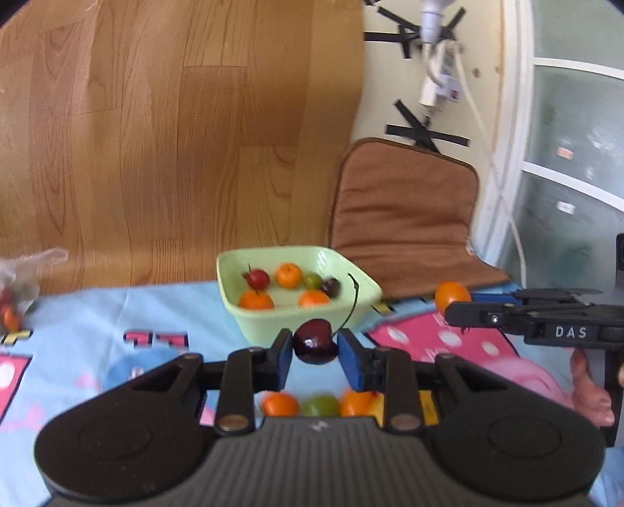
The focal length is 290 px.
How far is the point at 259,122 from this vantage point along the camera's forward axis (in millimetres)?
373

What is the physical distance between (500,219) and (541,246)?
0.417 feet

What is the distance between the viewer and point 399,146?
1.574 ft

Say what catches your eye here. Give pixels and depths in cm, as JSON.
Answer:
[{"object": "dark cherry", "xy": [314, 340], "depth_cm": 13.6}]

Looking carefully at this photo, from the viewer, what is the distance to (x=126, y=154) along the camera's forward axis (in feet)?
1.062

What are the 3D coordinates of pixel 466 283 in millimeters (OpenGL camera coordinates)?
(255, -26, -458)

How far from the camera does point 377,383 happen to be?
4.01 inches

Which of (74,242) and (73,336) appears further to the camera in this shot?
(74,242)

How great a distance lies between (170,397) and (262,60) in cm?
42.0

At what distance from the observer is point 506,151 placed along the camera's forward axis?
55.8 centimetres

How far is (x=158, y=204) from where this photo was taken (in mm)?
383

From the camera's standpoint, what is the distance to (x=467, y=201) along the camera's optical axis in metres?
0.607

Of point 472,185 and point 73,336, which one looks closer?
point 73,336

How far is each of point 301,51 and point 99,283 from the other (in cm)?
46.4

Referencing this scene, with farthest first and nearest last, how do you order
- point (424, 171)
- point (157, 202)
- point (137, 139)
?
point (424, 171) → point (157, 202) → point (137, 139)

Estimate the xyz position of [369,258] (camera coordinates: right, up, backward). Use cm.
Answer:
(9.3, 1.9, -52.9)

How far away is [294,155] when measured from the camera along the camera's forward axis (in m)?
0.426

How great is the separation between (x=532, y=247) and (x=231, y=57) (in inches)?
28.19
